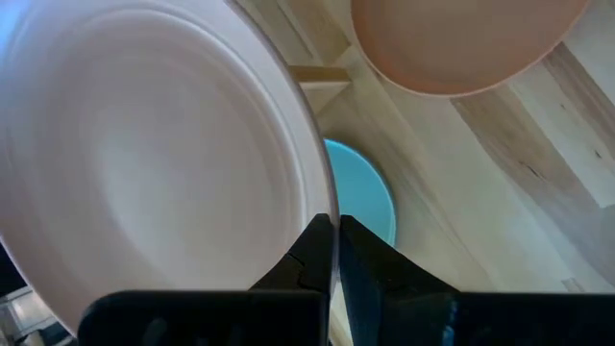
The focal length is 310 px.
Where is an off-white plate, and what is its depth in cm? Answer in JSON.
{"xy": [167, 185], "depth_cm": 15.7}
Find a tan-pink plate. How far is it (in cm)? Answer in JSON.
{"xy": [447, 47], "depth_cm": 27.7}
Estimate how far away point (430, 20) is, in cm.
28.0
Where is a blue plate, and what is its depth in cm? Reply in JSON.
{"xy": [363, 195], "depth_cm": 36.5}
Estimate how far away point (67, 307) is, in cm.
17.1
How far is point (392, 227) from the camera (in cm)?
34.8
